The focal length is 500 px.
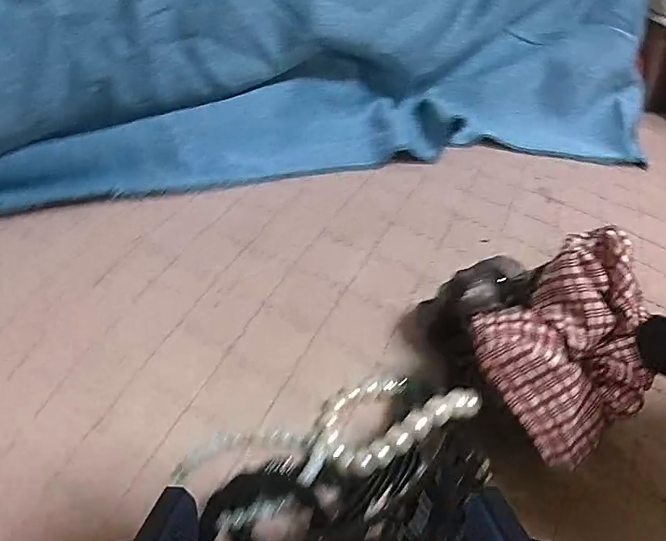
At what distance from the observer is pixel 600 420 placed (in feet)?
0.529

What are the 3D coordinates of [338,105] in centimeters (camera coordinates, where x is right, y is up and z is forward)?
(0.5, 14.1, 40.6)

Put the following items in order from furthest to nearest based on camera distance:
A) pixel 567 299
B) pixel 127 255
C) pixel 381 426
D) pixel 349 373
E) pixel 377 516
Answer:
pixel 127 255
pixel 349 373
pixel 381 426
pixel 567 299
pixel 377 516

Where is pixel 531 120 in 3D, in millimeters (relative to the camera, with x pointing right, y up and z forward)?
(184, 148, 430)

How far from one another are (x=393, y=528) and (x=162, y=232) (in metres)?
0.240

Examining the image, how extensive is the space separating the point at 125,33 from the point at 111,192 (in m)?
0.125

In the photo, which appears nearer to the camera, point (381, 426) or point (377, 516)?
point (377, 516)

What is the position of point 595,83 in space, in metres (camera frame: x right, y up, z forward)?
(0.255, 0.198, 0.422)

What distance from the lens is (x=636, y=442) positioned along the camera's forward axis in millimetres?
201

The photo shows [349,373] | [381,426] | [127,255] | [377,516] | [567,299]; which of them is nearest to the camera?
[377,516]

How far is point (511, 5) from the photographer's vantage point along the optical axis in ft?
1.334

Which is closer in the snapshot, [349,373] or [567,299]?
[567,299]

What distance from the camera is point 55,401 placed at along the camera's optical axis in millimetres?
213

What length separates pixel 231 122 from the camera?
377mm

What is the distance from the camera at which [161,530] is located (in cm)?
8.5

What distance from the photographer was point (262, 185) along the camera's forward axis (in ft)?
1.153

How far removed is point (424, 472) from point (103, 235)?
10.26 inches

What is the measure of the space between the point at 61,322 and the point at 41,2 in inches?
10.08

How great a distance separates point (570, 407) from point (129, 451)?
0.183 m

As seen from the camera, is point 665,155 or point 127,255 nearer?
point 127,255

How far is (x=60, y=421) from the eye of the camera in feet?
0.673

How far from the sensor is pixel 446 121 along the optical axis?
39.3 cm

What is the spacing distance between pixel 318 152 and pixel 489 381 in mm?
252
